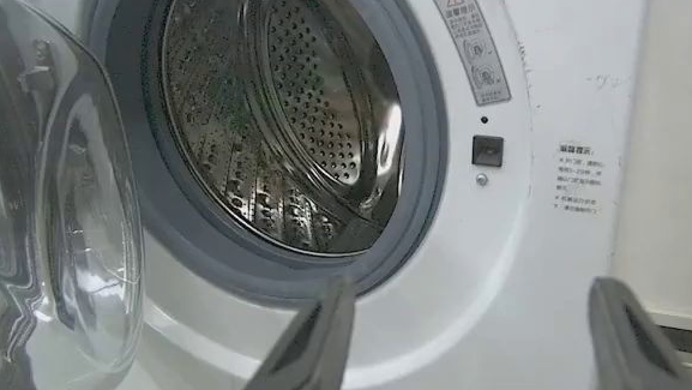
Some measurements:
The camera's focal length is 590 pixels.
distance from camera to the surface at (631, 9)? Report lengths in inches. 12.9 inches
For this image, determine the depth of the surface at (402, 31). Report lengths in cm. 41.7 centimetres
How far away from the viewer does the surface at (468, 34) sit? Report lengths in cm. 39.8 centimetres
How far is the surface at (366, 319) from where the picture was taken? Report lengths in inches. 20.3 inches
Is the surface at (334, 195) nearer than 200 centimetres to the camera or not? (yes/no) yes
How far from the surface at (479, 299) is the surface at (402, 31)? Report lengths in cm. 20.7 centimetres
